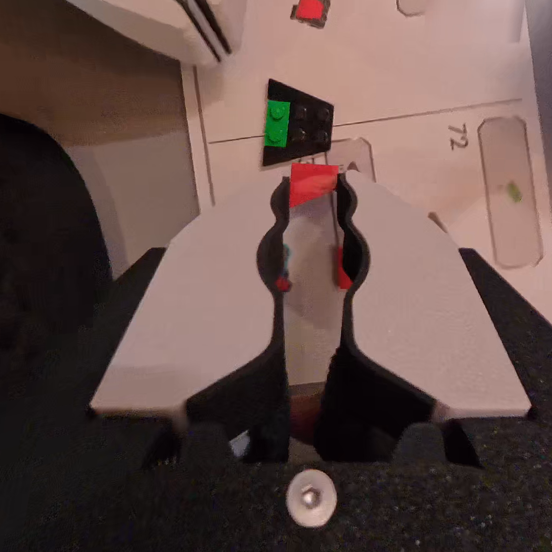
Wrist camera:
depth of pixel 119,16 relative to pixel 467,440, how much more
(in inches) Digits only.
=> 1.8
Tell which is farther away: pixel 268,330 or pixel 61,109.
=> pixel 61,109
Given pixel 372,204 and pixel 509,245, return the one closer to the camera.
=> pixel 372,204
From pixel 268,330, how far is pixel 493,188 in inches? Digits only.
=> 4.4
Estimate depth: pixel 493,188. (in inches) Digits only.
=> 5.6
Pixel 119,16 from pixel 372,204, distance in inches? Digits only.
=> 3.3
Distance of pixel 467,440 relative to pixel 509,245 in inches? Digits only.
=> 4.2
